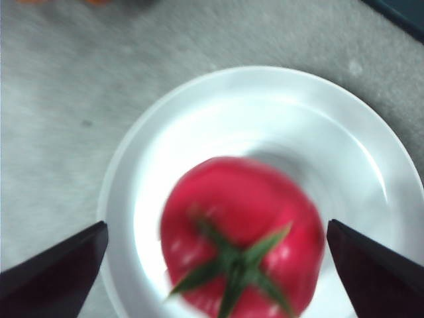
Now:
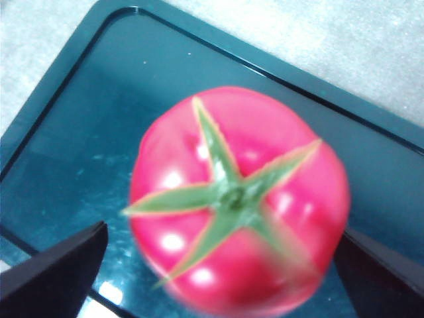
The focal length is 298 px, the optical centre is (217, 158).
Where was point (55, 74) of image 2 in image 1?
out of view
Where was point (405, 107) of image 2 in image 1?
out of view
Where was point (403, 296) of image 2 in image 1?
on the gripper
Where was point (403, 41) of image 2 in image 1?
out of view
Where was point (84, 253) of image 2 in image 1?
on the gripper
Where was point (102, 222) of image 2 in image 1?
on the gripper
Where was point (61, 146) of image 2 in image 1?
out of view
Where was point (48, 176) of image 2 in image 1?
out of view
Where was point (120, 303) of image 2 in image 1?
out of view
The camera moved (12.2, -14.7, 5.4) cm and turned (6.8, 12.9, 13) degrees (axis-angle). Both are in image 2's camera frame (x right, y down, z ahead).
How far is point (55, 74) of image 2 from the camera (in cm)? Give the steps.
Match in image 1: out of view, so can't triangulate
Depth by eye ≈ 16.3 cm
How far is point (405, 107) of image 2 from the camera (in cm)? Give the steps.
Match in image 1: out of view, so can't triangulate
Depth by eye ≈ 15.5 cm
